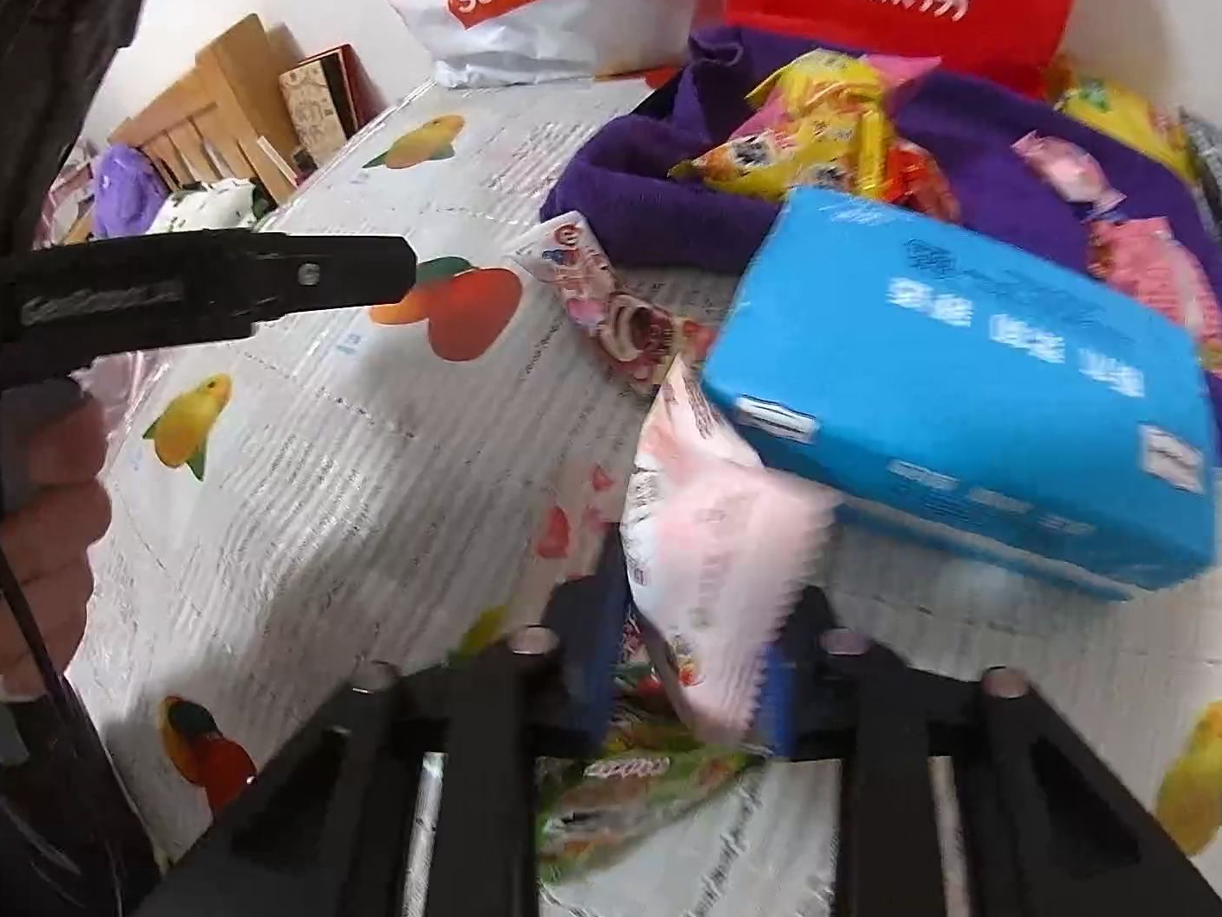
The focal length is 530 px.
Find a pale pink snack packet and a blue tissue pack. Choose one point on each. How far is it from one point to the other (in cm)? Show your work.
Pale pink snack packet: at (714, 535), depth ≈ 8.9 cm
Blue tissue pack: at (964, 397), depth ≈ 11.0 cm
Offset across the image ≈ 6.3 cm
Depth offset = 11.0 - 8.9 = 2.1 cm
Distance = √(offset across the image² + depth offset²) = √(6.3² + 2.1²) = 6.6 cm
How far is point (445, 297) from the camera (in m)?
0.218
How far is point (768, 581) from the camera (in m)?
0.086
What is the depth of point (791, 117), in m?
0.208
